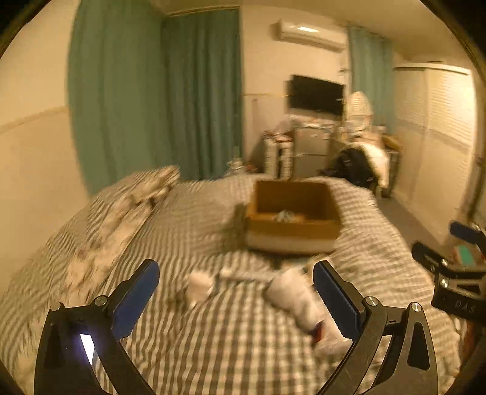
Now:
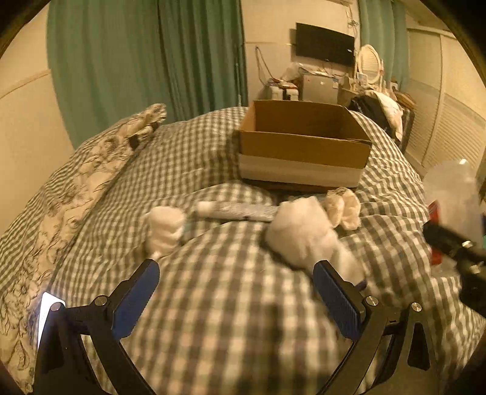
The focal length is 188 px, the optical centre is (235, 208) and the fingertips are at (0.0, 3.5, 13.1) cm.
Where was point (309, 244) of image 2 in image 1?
[292, 298]
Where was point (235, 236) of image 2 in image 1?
[247, 292]
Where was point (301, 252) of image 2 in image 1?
[288, 303]
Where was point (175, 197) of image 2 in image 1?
[195, 258]
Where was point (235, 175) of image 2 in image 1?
[242, 243]
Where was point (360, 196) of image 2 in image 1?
[333, 259]
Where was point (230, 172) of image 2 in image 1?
[238, 240]
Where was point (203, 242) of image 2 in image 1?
[227, 297]
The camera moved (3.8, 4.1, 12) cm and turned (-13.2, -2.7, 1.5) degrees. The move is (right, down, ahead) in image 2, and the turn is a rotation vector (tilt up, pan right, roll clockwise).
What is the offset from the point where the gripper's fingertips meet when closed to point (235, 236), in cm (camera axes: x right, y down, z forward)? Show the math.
Match in image 1: (247, 292)
Lens distortion: too large to triangulate
Depth ≈ 20.3 cm
Right of the camera = (x − centre x) × depth ÷ focal length = (235 − 235) × 20.3 ÷ 188 = 0.0 cm
Down from the camera = (y − centre y) × depth ÷ focal length = (236 − 208) × 20.3 ÷ 188 = 3.0 cm
From the fingertips = (right, down, depth) − fingertips = (0.0, 3.0, 20.3) − (0.0, 3.5, 13.1) = (0.0, -0.5, 7.2) cm
Would closing now pinch that exact spot? no
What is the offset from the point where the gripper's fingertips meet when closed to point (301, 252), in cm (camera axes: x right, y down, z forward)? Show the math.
Match in image 1: (288, 303)
Lens distortion: too large to triangulate
Depth ≈ 16.2 cm
Right of the camera ≈ 6.1 cm
Down from the camera ≈ 4.1 cm
From the fingertips = (right, down, depth) − fingertips = (6.1, 4.1, 16.2) − (0.0, 3.5, 13.1) = (6.1, 0.6, 3.1) cm
Would closing now pinch that exact spot? no
